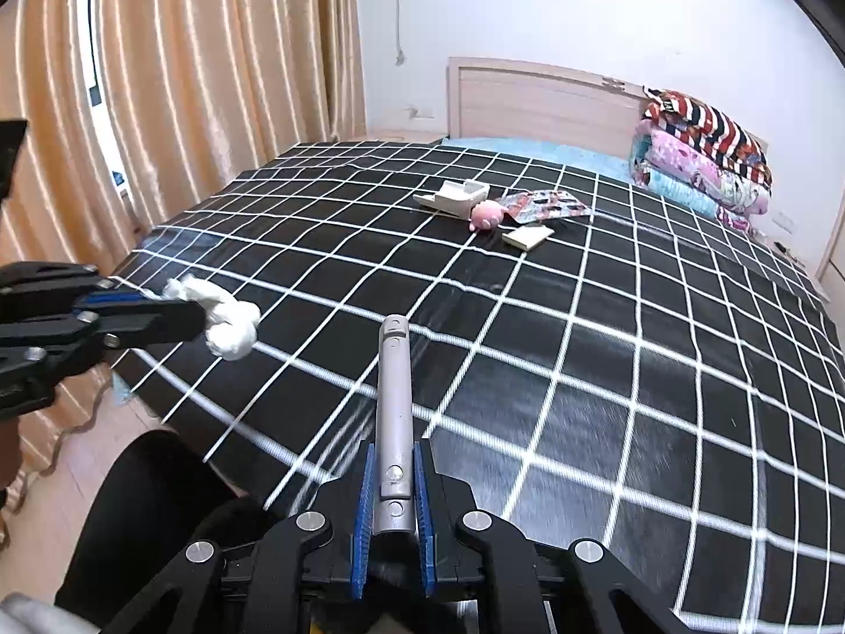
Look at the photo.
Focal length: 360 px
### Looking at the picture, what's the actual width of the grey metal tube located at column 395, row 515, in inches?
0.5 in or so.

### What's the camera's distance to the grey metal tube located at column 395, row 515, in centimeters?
The depth is 10.3 cm.

